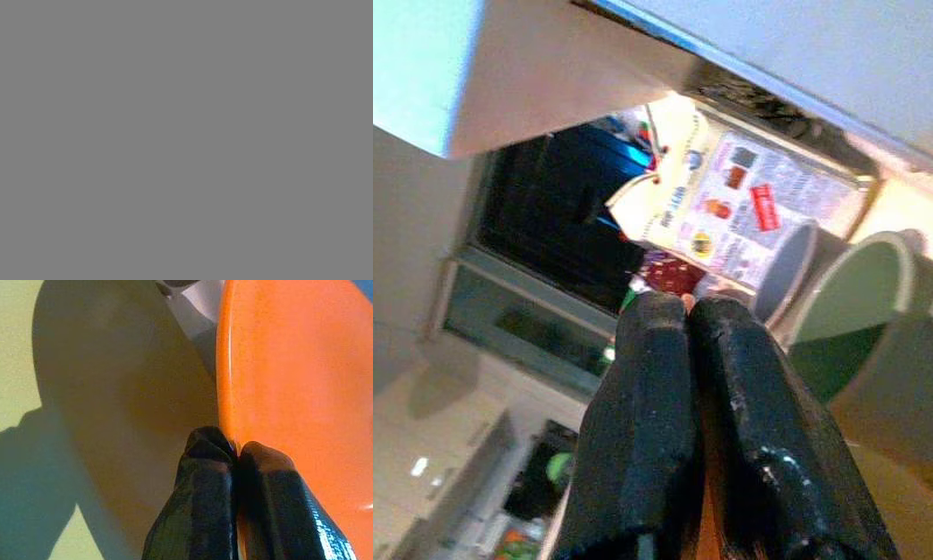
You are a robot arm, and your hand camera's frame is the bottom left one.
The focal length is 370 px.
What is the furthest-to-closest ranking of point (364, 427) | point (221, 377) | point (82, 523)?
point (364, 427)
point (82, 523)
point (221, 377)

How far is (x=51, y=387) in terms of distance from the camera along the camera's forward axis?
13.5 cm

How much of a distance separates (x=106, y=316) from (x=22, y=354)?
6.0 cm

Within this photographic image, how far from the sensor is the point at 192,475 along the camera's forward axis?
7.5 centimetres

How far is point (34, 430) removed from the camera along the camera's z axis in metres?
0.123

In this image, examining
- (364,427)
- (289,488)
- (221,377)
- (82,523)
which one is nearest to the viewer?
(289,488)

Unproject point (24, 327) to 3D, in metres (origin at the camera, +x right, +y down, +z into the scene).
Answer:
(-0.057, -0.032, 0.131)

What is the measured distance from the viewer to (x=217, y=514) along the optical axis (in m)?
0.066

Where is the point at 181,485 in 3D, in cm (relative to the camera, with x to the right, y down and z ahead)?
(-0.1, 1.3, 7.4)

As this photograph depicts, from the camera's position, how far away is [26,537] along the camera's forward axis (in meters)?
0.107

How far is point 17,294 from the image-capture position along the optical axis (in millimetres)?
130

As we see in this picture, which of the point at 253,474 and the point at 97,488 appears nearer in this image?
the point at 253,474

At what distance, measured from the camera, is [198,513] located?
2.60 inches

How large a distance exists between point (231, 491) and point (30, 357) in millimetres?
93

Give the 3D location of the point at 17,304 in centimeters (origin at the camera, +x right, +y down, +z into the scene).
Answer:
(-5.9, -4.0, 12.9)

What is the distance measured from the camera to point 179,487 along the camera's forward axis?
74mm

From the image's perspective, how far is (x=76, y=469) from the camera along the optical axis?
132 millimetres

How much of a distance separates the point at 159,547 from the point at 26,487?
6.6 cm

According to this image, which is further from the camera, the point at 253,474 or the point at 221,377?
the point at 221,377

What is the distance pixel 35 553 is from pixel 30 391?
53mm

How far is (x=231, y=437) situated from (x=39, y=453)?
2.59 inches

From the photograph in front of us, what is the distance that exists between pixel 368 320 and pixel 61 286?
0.582ft
